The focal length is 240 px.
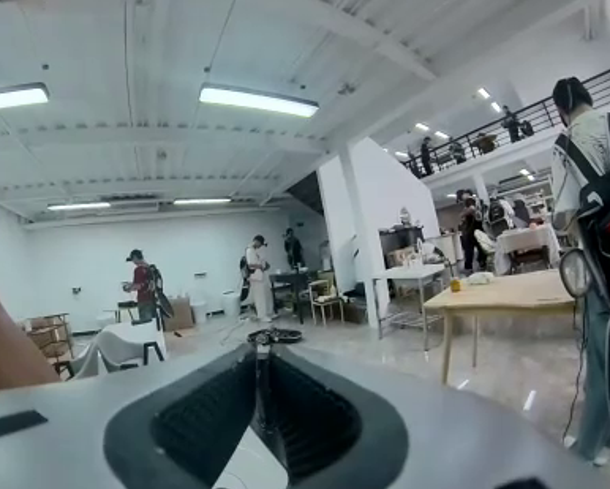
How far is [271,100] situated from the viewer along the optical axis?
187.3cm

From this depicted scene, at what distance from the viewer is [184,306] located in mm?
4330

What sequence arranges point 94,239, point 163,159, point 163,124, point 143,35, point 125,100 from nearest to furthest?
1. point 143,35
2. point 125,100
3. point 163,124
4. point 163,159
5. point 94,239

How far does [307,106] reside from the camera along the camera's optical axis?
2.078 meters

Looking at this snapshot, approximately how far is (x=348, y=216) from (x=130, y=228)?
14.481 feet

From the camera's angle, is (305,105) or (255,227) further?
(255,227)

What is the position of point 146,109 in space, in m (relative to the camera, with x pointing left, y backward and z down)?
(1.593, -1.896, -1.393)

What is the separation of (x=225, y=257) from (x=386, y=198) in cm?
345.9

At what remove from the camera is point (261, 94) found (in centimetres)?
179.0

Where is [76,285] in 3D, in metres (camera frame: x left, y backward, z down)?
(4.723, -3.624, 0.956)

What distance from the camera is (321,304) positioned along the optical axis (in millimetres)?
3631

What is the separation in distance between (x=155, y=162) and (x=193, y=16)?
2514 millimetres

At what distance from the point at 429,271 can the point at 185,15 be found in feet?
9.961

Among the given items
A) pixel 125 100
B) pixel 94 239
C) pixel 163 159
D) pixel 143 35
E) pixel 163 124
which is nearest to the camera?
pixel 143 35

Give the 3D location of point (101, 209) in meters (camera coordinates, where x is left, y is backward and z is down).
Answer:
(4.157, -3.817, -0.689)

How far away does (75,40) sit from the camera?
84.1 cm

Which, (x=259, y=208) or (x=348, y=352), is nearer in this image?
(x=348, y=352)

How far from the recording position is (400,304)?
10.649 feet

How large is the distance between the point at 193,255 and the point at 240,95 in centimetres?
384.5

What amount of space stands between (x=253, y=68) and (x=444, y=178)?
16.160 ft

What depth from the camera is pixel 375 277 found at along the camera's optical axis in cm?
277.2

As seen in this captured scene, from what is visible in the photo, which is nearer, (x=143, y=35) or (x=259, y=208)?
(x=143, y=35)

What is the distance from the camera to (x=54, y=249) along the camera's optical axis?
3395 mm
